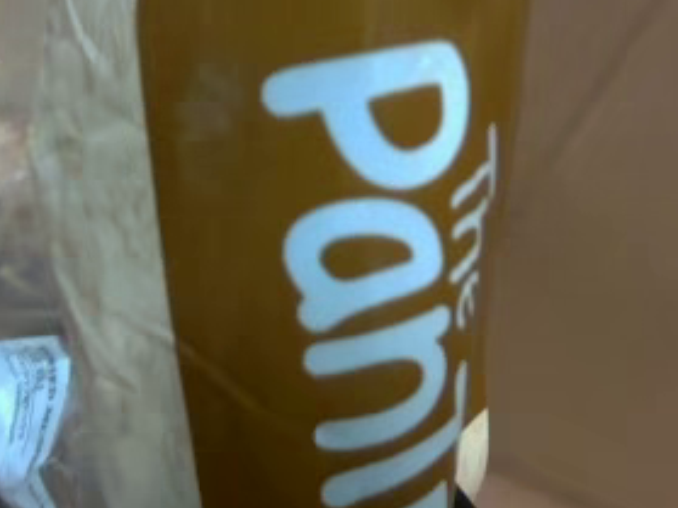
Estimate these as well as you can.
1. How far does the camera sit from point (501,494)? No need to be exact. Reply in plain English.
Around 488 millimetres.
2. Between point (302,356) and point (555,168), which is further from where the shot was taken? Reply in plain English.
I'd go with point (555,168).
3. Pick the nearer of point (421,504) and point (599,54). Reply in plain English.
I'd say point (421,504).
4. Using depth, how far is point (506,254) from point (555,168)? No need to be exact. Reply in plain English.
Approximately 57 millimetres.
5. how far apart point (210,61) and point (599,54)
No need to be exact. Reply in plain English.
I get 267 millimetres.
